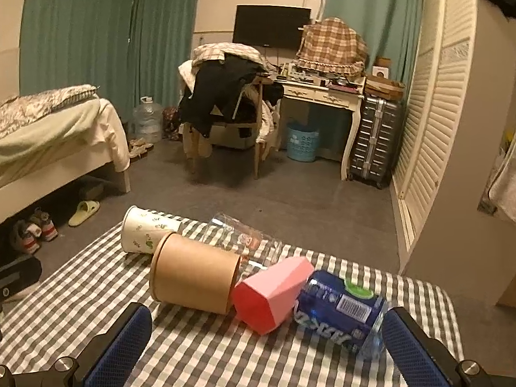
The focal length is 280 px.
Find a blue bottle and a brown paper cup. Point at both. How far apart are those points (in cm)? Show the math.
Blue bottle: at (331, 306), depth ~ 27.6 cm
Brown paper cup: at (192, 274), depth ~ 28.1 cm
Gap in the image plane ~ 15.0 cm
Depth gap = 28.1 - 27.6 = 0.5 cm
Total distance = sqrt(gap in the image plane**2 + depth gap**2) = sqrt(15.0**2 + 0.5**2) = 15.0 cm
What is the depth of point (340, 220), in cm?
163.4
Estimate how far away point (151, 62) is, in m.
2.767
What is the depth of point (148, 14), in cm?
243.0
